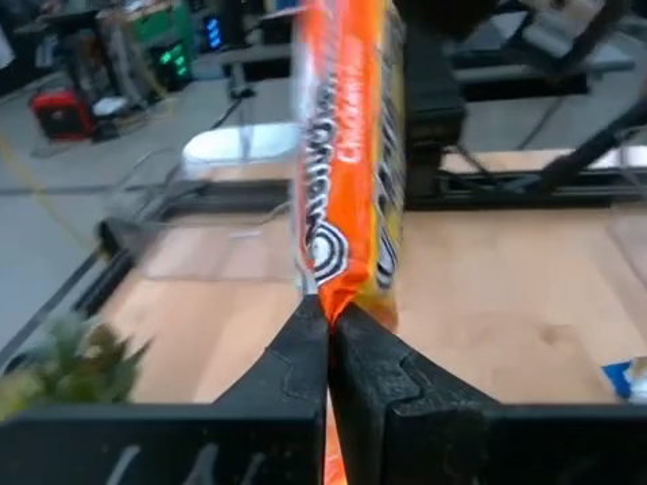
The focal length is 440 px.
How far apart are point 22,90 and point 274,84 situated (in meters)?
5.46

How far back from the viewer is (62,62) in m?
3.43

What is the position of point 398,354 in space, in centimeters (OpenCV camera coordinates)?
(1.2, 1.9, 7.3)

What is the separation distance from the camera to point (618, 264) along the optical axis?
0.47 meters

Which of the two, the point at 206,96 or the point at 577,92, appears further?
the point at 206,96

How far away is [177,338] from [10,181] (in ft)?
11.52

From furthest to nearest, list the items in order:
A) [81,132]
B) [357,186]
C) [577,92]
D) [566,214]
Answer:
[81,132]
[577,92]
[566,214]
[357,186]

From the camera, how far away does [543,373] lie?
0.37 meters

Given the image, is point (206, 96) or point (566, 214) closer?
point (566, 214)

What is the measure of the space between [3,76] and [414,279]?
606.1 cm

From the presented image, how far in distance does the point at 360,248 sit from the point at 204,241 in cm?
43.2

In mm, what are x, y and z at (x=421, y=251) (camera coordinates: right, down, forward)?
(113, 10, 520)

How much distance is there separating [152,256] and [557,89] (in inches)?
30.85

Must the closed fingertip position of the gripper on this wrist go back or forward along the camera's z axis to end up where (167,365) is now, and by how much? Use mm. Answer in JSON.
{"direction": "forward", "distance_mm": 294}

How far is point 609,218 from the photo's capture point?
53.7 cm

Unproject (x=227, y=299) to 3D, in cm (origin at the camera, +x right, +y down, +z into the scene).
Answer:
(-10.8, 6.4, 47.8)

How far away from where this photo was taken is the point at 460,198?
0.58 m

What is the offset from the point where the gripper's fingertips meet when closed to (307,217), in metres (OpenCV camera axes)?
(-0.005, -0.026, 0.001)

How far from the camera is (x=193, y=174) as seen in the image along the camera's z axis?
2.395ft

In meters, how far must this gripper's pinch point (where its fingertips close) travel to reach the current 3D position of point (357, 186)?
0.04

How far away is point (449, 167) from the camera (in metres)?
0.65

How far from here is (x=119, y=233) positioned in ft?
1.67

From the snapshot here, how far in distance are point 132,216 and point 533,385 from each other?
0.47 metres

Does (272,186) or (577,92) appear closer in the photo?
(272,186)

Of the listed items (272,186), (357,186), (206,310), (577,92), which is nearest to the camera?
(357,186)

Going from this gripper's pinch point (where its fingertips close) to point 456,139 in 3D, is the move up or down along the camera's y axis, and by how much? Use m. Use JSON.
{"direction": "up", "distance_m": 0.146}

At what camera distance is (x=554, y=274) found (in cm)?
46.7
